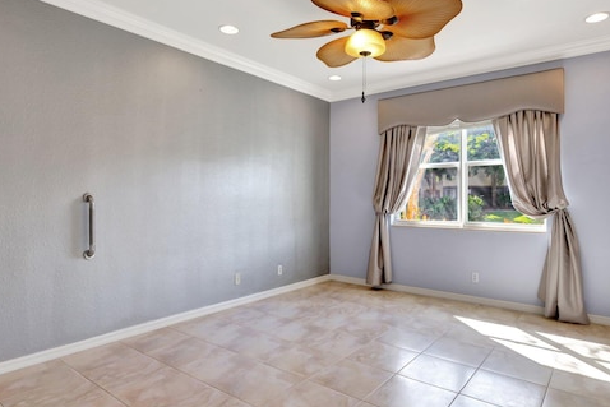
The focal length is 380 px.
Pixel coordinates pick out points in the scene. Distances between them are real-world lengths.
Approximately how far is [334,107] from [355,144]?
26.8 inches

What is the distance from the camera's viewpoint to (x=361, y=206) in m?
5.25

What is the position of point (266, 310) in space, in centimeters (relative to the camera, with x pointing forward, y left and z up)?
(408, 40, -114)

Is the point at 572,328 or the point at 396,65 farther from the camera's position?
the point at 396,65

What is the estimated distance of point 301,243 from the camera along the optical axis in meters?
5.13

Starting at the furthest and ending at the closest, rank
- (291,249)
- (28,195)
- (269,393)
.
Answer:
1. (291,249)
2. (28,195)
3. (269,393)

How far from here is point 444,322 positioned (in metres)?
3.62

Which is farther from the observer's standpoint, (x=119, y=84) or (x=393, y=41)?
(x=119, y=84)

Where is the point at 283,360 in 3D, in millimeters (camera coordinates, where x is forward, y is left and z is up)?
(2843, 149, -1171)

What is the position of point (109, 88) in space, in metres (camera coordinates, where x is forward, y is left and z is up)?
(3.25, 1.61, 0.95)

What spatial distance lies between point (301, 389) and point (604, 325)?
9.99 ft

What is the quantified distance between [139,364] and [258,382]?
94 cm

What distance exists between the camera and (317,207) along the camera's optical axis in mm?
5371

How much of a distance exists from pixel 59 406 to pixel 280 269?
109 inches

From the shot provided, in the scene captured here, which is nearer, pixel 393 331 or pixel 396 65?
pixel 393 331

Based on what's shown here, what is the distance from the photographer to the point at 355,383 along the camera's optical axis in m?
2.46

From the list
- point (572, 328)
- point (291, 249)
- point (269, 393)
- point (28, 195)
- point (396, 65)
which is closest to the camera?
point (269, 393)

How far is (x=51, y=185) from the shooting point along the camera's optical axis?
9.67ft

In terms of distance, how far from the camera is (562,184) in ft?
11.9

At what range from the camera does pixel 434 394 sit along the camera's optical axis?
2295mm

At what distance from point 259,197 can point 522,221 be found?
2983 mm

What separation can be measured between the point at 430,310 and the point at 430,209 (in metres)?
1.32

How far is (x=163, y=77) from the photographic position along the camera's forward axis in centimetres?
363
